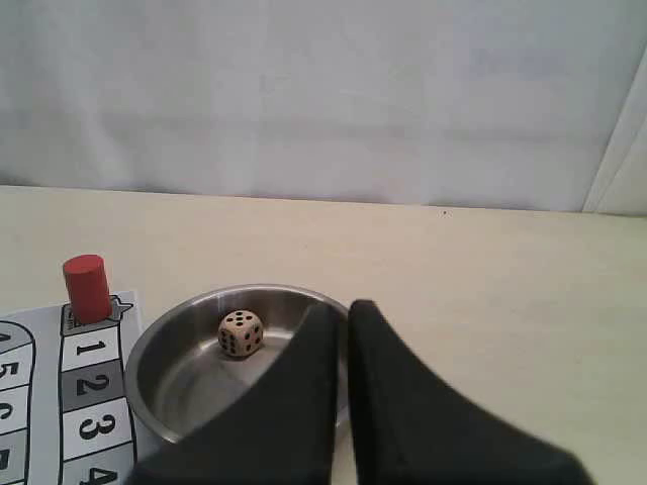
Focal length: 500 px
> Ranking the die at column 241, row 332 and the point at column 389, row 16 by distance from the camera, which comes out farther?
Farther: the point at column 389, row 16
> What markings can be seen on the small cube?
The small cube has dark round dots on its faces.
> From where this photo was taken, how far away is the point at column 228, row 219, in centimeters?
It's 67.1 cm away.
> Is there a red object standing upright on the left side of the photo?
Yes, there is.
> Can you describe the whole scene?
A metal bowl with a dotted wooden-looking cube inside sits on a pale tabletop. To its left is a board or sheet with numbers and letters in boxes, with a red cylinder standing on it. A plain whitish backdrop is behind the table, and dark gripper fingers reach in from the bottom.
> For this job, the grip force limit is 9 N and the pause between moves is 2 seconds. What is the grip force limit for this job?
The grip force limit is 9 N.
